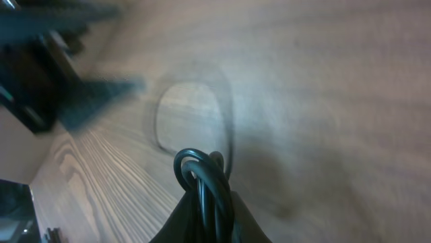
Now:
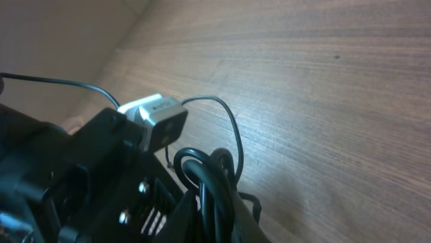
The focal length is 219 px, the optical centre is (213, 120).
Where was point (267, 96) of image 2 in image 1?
[239, 88]
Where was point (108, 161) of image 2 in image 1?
moved
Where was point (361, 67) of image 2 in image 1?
[319, 47]
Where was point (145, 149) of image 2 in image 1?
moved
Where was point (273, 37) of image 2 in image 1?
[240, 30]
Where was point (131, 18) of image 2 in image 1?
[108, 30]
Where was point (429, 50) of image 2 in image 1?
[374, 24]
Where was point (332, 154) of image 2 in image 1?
[300, 132]
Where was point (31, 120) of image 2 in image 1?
moved
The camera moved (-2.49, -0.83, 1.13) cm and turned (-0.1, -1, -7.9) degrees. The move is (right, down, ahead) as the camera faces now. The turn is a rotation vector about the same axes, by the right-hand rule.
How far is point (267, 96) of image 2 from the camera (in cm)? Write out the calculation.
Same point in image 1: (239, 88)
Lens distortion: small
With the camera's turn undone = (239, 88) rotated by (0.1, 1, 7.9) degrees = (247, 92)
Shift in x = 247 − 267 = -20 px
Pixels from centre = 247 − 213 = 34 px
Depth = (focal length × move right − pixels from centre × move ahead) / shift = (219 × (-2.49) − 34 × 1.13) / (-20) = (-545.31 − 38.42) / (-20) = -583.73 / (-20) = 29.2 cm
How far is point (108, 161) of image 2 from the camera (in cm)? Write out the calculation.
Same point in image 1: it moved, so can't triangulate
Depth by eye ≈ 11.9 cm
